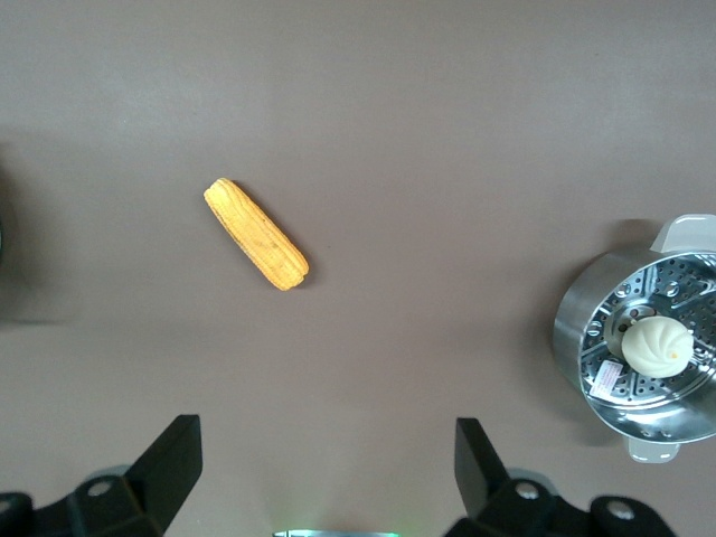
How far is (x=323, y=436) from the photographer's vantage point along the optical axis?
0.614 meters

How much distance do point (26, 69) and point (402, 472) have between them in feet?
2.333

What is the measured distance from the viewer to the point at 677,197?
525 millimetres

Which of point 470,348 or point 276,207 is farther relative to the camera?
point 470,348

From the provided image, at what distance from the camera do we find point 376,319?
0.571 metres

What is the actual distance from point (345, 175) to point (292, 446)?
1.274 feet

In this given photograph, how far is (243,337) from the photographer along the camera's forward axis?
1.910ft

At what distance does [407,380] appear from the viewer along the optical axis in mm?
591

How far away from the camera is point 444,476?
2.047 ft

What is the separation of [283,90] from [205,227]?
0.195 meters

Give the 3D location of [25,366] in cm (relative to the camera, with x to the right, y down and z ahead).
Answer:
(-47.0, 13.5, 60.0)

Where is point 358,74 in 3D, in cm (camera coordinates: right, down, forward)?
(-0.3, -22.9, 50.3)

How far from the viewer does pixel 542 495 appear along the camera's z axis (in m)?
0.102

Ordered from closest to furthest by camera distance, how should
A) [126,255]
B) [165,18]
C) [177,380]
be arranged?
[165,18]
[126,255]
[177,380]

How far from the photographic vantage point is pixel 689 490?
0.618 m

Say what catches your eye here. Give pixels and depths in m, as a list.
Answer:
- basket (582,337): 0.490 m

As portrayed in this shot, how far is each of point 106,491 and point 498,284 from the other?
513mm

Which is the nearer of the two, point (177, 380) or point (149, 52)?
point (149, 52)
